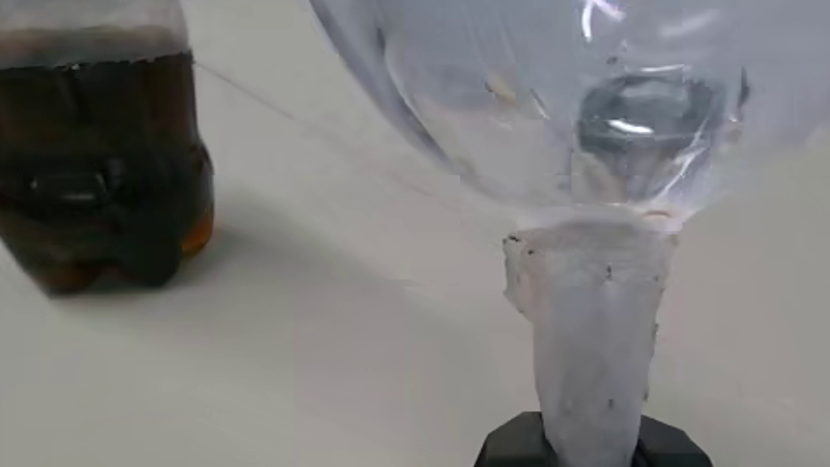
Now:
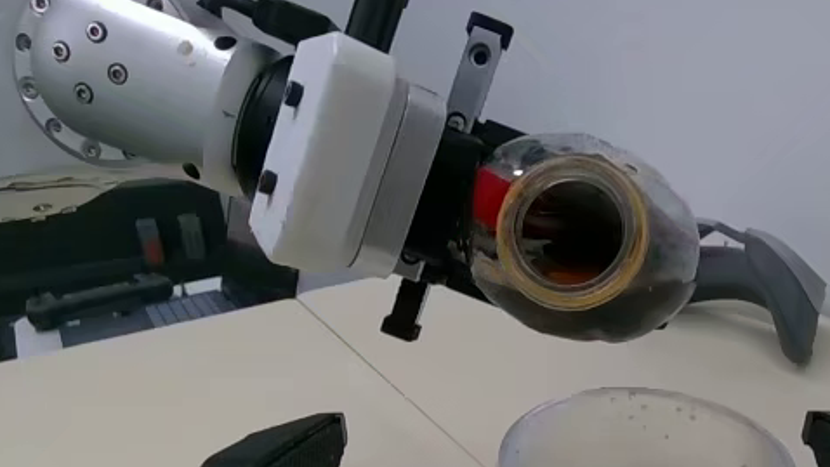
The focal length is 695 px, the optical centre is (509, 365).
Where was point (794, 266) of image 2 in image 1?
out of view
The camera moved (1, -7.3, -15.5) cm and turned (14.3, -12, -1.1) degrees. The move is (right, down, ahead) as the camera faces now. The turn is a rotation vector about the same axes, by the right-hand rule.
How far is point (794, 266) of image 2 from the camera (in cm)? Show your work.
In image 1: out of view, so can't triangulate
Depth by eye ≈ 56.4 cm
